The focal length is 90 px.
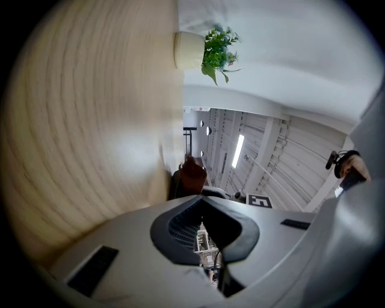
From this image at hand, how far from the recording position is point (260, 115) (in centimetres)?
239.1

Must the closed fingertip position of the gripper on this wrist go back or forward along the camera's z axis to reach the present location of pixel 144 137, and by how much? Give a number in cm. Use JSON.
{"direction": "back", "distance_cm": 2.6}

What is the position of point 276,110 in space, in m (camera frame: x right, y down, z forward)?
(1.462, -0.763, 1.308)

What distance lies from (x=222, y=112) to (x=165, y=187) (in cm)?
513.4

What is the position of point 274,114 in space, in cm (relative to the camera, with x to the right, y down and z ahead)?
(140.7, -67.3, 135.6)

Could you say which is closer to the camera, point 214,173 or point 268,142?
point 268,142

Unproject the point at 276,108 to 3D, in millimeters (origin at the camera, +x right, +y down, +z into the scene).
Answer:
(1428, -797, 1282)

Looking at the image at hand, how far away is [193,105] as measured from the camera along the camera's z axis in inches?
45.94

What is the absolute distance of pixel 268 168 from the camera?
221.8cm

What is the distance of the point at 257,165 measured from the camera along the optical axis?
2.303 metres

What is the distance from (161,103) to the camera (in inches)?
5.06

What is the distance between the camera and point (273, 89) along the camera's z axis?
65.1 cm

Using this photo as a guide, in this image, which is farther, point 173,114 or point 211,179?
point 211,179

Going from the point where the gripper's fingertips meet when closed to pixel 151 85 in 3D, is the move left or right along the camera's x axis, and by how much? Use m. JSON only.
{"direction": "left", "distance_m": 0.064}

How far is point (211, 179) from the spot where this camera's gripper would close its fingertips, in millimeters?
5368

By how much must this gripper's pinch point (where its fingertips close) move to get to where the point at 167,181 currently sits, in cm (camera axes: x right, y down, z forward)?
(-7.7, 1.3, 7.5)

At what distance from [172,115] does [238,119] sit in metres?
3.852

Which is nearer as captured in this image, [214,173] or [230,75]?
[230,75]

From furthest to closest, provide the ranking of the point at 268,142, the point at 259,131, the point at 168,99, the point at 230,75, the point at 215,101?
1. the point at 259,131
2. the point at 268,142
3. the point at 215,101
4. the point at 230,75
5. the point at 168,99

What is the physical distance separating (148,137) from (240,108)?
149.5 centimetres

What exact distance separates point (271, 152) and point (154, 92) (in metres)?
2.788

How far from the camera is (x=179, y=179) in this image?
200 mm

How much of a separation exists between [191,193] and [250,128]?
134.72 inches

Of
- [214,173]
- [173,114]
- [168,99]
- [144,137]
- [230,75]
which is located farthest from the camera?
[214,173]

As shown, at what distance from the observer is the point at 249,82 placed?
25.16 inches

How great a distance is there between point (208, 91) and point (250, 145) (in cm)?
262.4

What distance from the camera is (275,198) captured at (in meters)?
1.847
